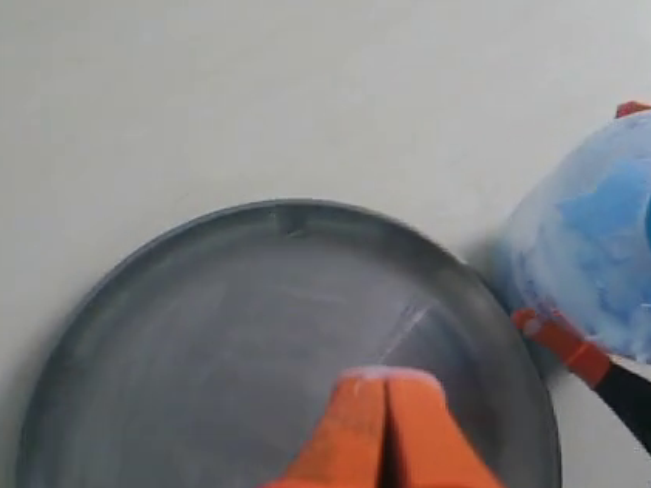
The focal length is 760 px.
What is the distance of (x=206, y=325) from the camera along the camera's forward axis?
0.40 m

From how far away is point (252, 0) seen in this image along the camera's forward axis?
1.501 ft

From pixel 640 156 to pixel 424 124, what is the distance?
0.691 feet

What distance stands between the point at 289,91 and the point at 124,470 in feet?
0.72

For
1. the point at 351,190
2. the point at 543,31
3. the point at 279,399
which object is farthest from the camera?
the point at 543,31

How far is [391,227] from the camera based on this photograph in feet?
1.33

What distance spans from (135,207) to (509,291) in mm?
202

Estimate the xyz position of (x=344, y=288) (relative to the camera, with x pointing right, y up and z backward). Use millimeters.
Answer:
(10, -23, -405)

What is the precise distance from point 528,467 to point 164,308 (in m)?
0.20

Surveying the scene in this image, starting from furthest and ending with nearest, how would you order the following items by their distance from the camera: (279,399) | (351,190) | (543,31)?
1. (543,31)
2. (351,190)
3. (279,399)

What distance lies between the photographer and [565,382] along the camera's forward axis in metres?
0.40

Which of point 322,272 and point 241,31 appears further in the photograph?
point 241,31

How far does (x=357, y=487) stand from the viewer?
0.276 ft

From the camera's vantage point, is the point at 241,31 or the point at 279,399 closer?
the point at 279,399

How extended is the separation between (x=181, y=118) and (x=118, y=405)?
158 millimetres

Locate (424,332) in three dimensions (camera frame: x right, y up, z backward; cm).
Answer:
(5.3, -4.7, -40.2)

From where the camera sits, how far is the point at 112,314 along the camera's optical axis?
0.39 metres

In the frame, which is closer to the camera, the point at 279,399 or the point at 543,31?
the point at 279,399

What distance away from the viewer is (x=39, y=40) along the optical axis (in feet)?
1.44

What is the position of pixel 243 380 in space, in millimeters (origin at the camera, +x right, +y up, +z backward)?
(-41, -69, -389)

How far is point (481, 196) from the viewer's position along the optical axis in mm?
429

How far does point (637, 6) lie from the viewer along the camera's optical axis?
1.559ft

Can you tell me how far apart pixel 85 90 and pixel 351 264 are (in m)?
0.18
